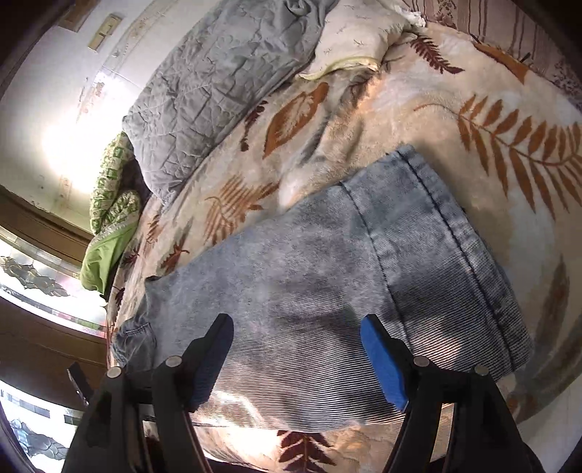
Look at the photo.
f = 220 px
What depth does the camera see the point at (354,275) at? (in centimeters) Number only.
15
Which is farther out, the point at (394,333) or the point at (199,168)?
point at (199,168)
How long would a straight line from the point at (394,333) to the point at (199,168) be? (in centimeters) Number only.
52
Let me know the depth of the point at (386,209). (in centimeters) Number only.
15
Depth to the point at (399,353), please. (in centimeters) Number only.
8
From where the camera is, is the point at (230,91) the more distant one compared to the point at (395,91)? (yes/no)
Yes
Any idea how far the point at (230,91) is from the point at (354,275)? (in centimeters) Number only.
42
